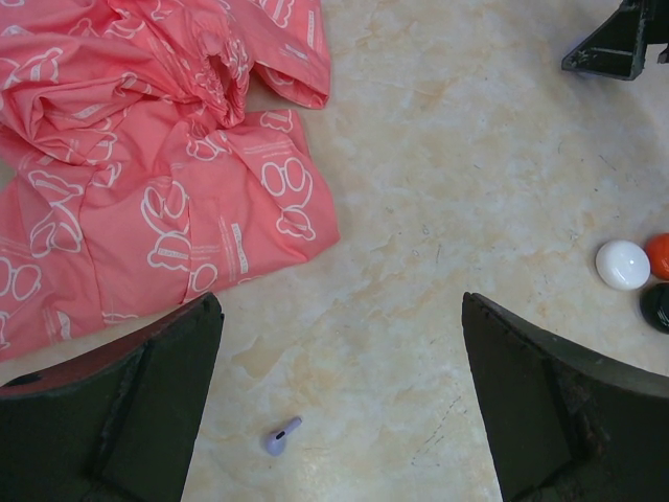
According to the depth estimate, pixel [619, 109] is 45.9 cm from the camera.
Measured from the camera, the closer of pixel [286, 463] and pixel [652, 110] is pixel [286, 463].
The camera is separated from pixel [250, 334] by 33.6 cm.
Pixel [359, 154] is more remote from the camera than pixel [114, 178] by 12.1 cm.
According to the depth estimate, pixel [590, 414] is 7.2 cm from the camera.
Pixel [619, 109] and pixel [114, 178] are 51.8 cm apart.
